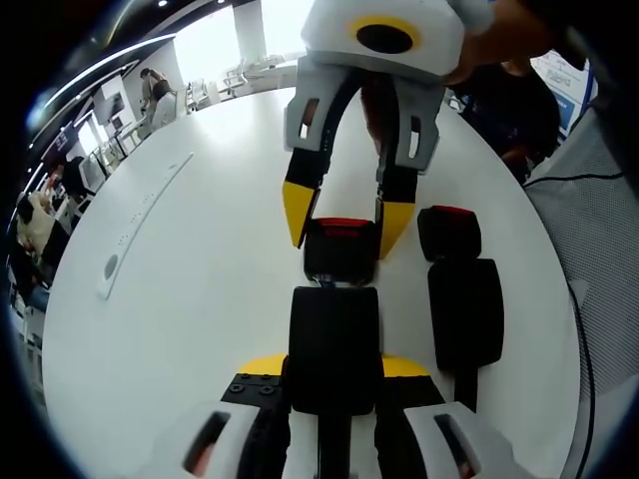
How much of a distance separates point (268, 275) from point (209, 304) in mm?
56

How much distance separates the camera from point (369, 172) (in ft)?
0.728

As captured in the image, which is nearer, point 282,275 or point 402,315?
point 402,315

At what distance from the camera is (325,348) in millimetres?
97

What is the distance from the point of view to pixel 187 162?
0.281m

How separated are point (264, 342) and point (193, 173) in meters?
0.278

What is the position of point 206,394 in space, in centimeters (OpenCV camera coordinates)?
(-9.0, 10.1, 10.8)

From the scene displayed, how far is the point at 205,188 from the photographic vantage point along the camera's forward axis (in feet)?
0.748

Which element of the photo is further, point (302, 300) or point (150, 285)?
point (150, 285)

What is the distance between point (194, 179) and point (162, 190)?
0.070 m

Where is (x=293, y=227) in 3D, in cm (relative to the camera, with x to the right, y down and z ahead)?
(-2.6, -1.9, 14.0)

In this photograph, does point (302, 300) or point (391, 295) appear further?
point (391, 295)

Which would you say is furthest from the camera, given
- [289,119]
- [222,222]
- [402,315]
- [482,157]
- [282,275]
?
[482,157]

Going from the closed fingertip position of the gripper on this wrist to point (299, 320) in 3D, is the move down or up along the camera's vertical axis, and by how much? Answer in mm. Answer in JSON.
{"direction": "up", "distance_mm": 24}

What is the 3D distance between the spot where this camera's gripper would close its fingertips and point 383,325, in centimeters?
3.9

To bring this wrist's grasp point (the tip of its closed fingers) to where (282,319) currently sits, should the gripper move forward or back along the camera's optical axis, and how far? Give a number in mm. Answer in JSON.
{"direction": "forward", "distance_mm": 24}

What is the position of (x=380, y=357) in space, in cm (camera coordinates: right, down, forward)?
(2.5, 5.2, 9.6)

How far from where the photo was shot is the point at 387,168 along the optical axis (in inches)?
4.80

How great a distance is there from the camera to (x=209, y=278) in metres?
0.159

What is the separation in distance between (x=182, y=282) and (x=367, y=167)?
9.07 inches

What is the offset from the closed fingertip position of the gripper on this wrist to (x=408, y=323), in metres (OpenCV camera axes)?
(0.050, -0.011, 0.018)

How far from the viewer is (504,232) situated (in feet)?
0.567

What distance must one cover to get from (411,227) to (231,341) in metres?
0.174

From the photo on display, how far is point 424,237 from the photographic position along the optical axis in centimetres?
15.2

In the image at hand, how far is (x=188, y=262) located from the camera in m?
0.168

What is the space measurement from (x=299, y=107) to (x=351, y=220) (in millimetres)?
85

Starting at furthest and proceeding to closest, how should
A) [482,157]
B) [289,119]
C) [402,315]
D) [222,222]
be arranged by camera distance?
1. [482,157]
2. [222,222]
3. [402,315]
4. [289,119]
